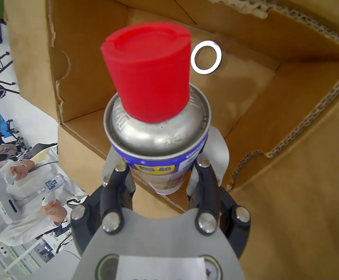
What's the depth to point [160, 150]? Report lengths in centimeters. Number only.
6.8
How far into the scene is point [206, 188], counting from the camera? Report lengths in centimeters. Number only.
7.2
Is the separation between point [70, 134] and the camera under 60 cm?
yes
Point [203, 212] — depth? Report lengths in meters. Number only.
0.060
